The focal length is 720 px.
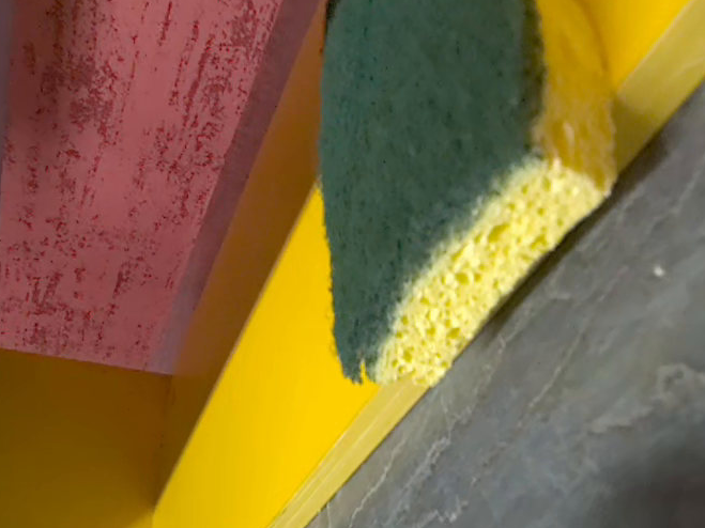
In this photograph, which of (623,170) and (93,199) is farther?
(93,199)

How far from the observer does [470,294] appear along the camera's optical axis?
12.9 centimetres

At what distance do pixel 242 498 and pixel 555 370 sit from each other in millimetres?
183

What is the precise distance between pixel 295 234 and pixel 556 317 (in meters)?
0.158

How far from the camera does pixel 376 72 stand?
0.150 m

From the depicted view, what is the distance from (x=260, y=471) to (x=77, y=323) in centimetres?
59.2

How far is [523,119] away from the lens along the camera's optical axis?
0.105m

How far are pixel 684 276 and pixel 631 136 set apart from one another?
26 mm

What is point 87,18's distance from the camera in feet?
1.708

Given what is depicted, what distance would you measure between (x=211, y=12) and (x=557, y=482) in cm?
46.3

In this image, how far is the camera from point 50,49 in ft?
1.770

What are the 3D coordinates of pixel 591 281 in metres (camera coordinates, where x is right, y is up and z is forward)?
(0.045, -0.003, 0.131)

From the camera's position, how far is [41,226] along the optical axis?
2.221 feet

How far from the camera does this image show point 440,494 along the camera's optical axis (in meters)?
0.166

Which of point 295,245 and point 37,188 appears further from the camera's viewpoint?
point 37,188

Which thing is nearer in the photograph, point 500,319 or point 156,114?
point 500,319

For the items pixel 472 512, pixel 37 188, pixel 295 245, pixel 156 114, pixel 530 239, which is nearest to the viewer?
pixel 530 239

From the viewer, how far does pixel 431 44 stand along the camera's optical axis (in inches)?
5.16

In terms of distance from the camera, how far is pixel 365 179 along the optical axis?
0.147 meters

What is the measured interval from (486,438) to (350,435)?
53 millimetres

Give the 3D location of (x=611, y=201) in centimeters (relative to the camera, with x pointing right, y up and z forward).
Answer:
(4.8, 1.1, 13.0)

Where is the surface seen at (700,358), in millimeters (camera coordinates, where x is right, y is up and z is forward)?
(52, -13, 103)

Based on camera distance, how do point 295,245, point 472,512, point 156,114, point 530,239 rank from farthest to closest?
point 156,114, point 295,245, point 472,512, point 530,239
